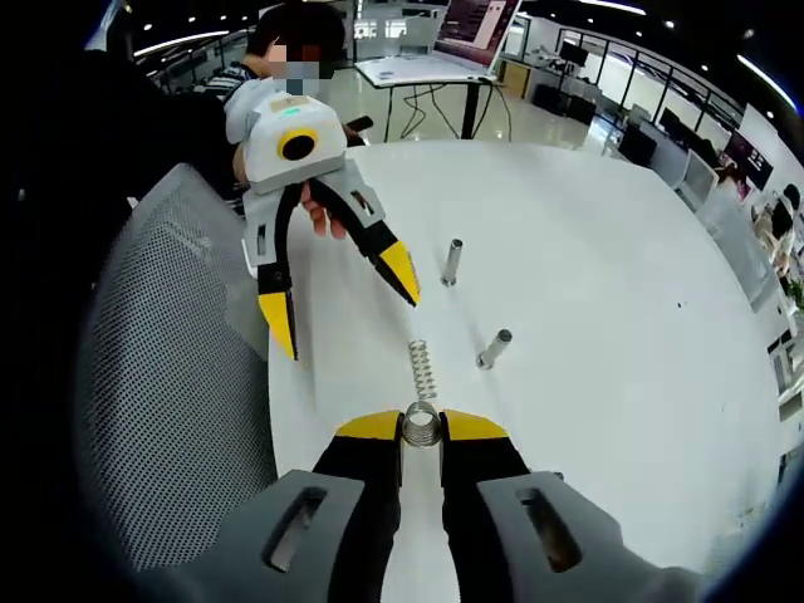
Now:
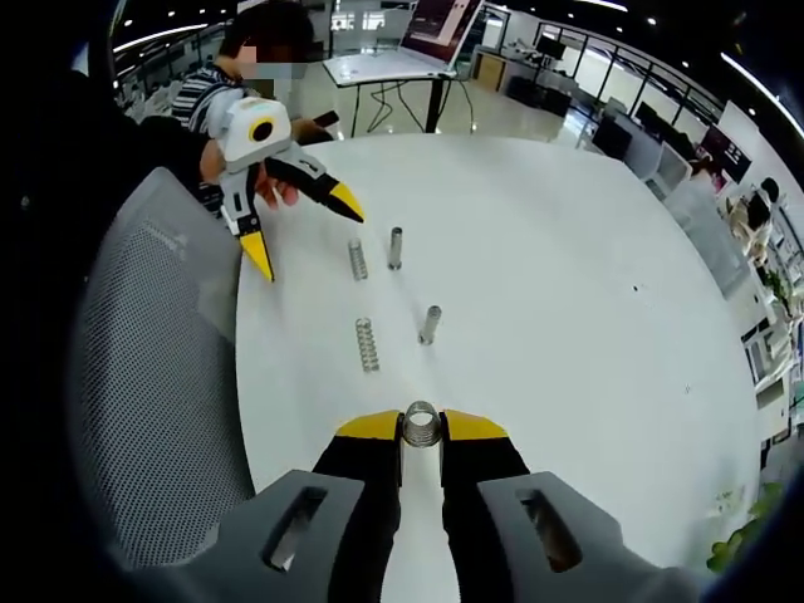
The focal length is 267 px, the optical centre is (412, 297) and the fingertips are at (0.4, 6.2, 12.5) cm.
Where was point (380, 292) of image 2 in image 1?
[433, 308]
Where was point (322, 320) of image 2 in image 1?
[369, 340]
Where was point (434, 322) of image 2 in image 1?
[500, 347]
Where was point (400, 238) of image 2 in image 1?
[458, 251]
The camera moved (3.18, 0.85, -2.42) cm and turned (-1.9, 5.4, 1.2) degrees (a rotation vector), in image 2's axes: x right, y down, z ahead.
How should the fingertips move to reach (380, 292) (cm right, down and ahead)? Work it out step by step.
Same point in image 1: (433, 308)
Lens distortion: small
With the camera's turn undone = (433, 308) rotated by (1.9, -5.4, -1.2) degrees = (408, 299)
Parallax in x = 408 - 380 = 28 px
Pixels from centre = 408 - 412 = -4 px
Depth = (focal length * move right - pixels from centre * move ahead) / parallax = (267 * 3.18 - (-4) * (-2.42)) / 28 = (849.06 - 9.68) / 28 = 839.38 / 28 = 30.0 cm
Right of the camera = (x - centre x) * depth / focal length = (380 - 412) * 30.0 / 267 = -3.6 cm
Down from the camera = (y - centre y) * depth / focal length = (292 - 297) * 30.0 / 267 = -0.6 cm
Offset = (right, down, depth) - fingertips = (-3.6, -0.6, 30.0) - (0.4, 6.2, 12.5) = (-4.0, -6.8, 17.5) cm
Would closing now pinch that exact spot? no
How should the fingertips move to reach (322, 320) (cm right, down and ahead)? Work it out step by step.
Same point in image 1: (369, 340)
Lens distortion: too large to triangulate
Depth by eye ≈ 26.9 cm
Right of the camera ≈ -9.5 cm
Down from the camera ≈ 2.4 cm
Offset = (right, down, depth) - fingertips = (-9.5, 2.4, 26.9) - (0.4, 6.2, 12.5) = (-9.9, -3.8, 14.4) cm
Would closing now pinch that exact spot? no
